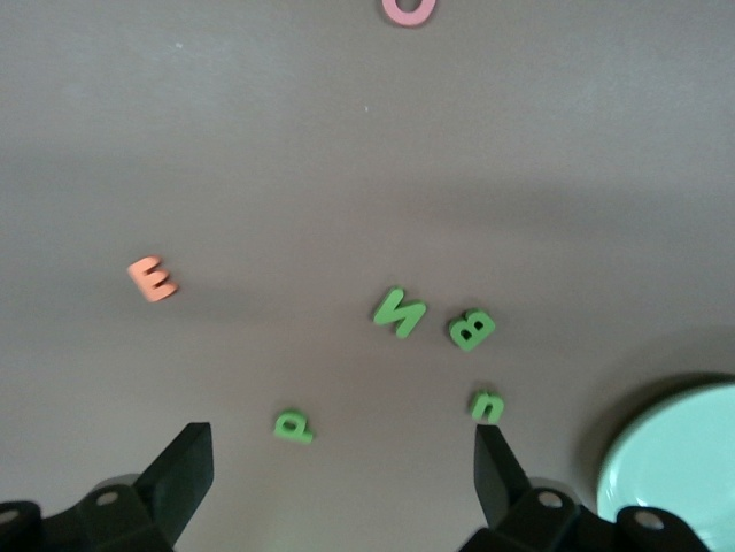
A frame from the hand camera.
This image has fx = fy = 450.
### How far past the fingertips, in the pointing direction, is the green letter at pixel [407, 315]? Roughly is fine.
Around 175 mm

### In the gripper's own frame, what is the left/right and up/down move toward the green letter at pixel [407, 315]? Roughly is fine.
37 mm to the right / 21 mm up

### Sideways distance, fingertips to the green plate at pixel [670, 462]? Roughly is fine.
273 mm to the right

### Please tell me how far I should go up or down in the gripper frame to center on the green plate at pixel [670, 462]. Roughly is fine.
117 mm down

